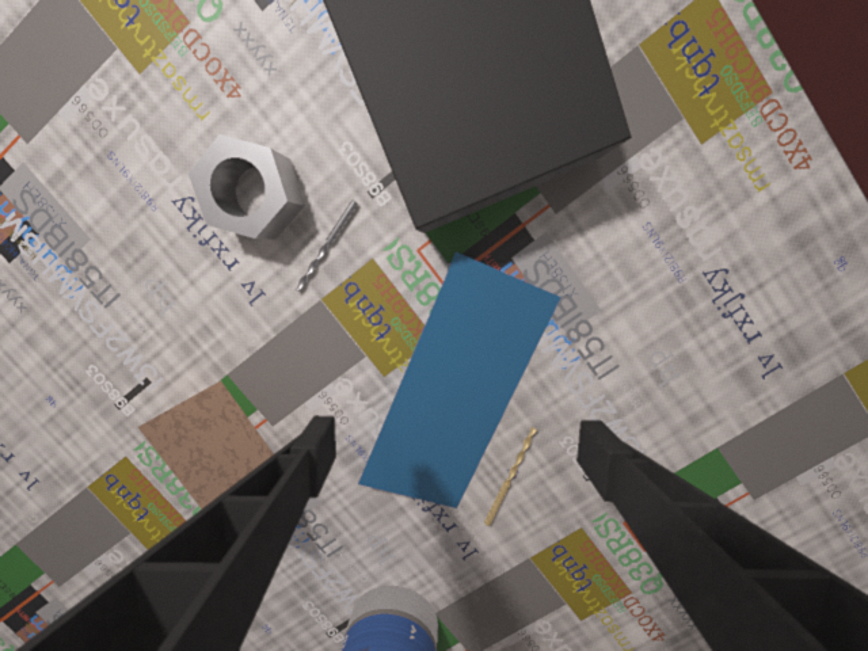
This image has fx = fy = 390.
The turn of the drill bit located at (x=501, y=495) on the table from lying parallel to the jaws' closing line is 69°.
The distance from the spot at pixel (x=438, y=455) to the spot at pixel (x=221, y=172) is 6.7 inches.
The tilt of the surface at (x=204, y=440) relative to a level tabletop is 90°.
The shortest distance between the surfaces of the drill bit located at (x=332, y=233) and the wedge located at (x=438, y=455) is 2.0 inches.
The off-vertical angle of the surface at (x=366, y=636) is 0°.
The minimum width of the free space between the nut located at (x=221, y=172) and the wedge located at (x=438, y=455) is 3.0 inches.
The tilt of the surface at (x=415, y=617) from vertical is 1°.
